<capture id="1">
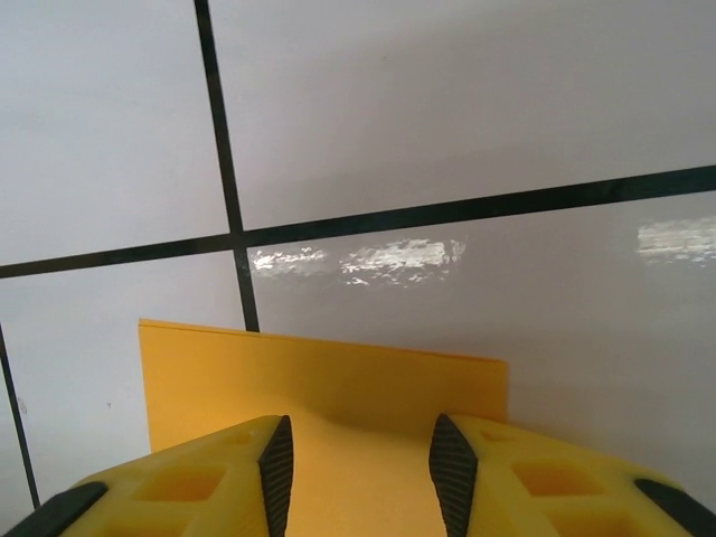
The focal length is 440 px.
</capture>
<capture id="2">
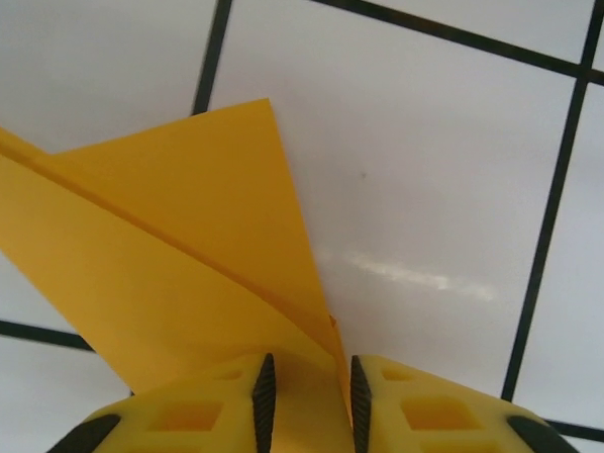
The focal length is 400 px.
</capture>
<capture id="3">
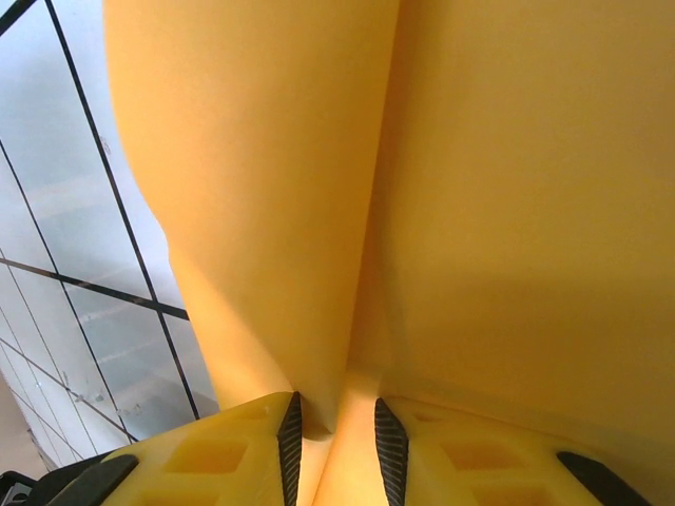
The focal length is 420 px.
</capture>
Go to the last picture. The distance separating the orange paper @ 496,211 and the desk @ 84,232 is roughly 15.9 centimeters.
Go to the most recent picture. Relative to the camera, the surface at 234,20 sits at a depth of 7.7 centimeters.
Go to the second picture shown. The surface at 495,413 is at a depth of 6.4 centimeters.
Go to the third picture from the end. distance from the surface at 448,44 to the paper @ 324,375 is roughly 7.2 centimeters
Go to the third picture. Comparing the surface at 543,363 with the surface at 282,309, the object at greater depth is the surface at 282,309.
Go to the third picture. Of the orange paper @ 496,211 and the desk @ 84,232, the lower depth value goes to the orange paper.
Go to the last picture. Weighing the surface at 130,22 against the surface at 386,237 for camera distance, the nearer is the surface at 386,237.
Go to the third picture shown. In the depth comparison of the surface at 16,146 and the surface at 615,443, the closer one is the surface at 615,443.
